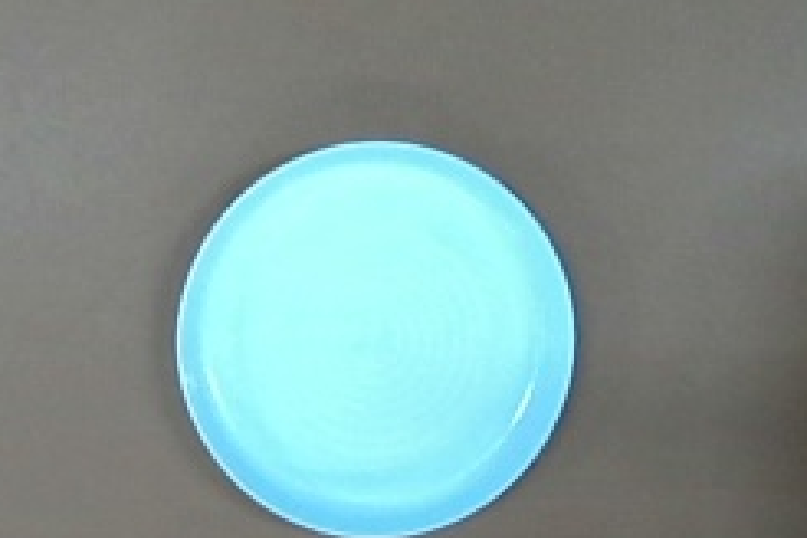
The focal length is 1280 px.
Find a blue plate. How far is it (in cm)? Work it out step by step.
Location: (375, 326)
Edge pixels: (178, 339), (572, 339)
Size in pixels = 572 - 178 = 394 px
Physical size: about 18.6 cm
Depth = focal length * physical size / size in pixels = 1280 * 18.6 / 394 = 60.4 cm
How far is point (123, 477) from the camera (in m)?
0.62
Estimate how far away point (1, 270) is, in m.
0.60
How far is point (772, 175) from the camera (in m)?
0.61
